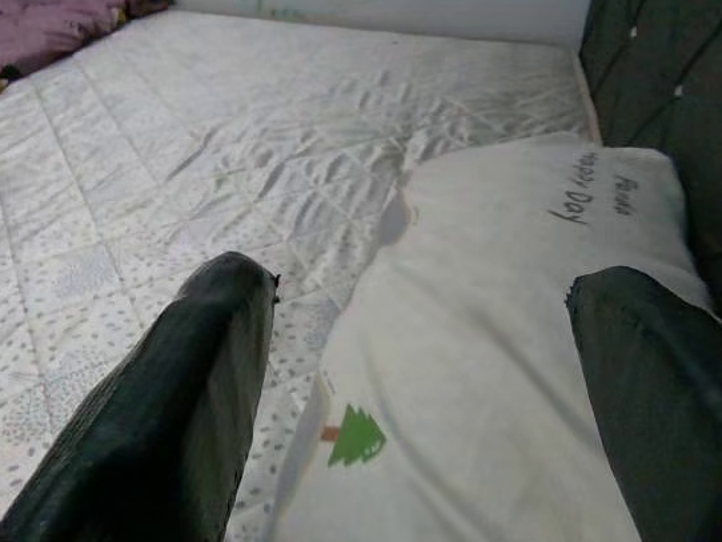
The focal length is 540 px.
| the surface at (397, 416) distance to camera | 13.2 in |
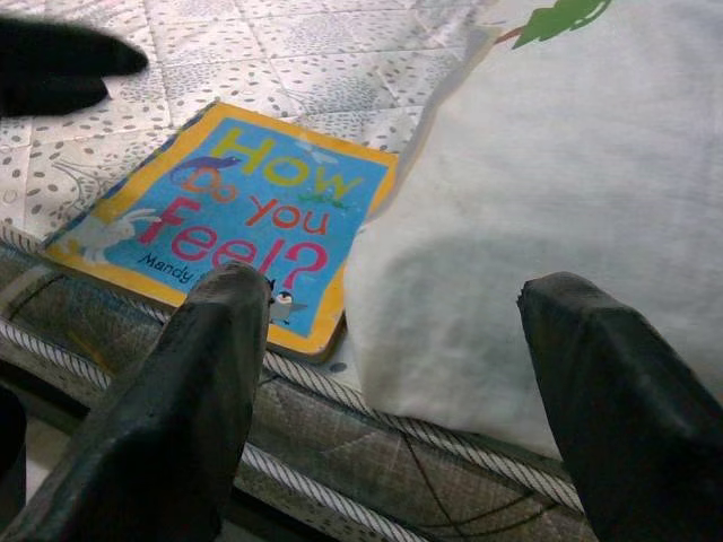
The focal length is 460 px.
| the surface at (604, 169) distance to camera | 6.2 in |
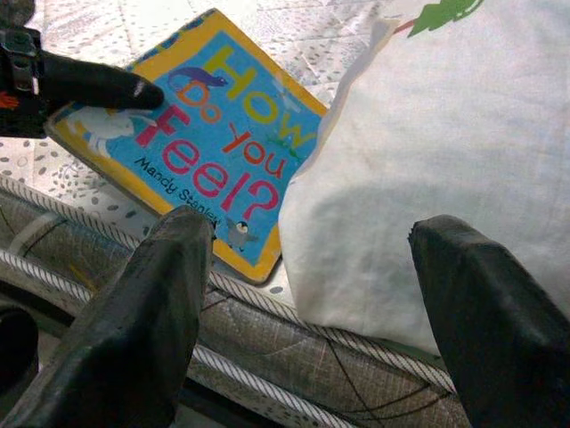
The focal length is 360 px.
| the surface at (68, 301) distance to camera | 13.2 in |
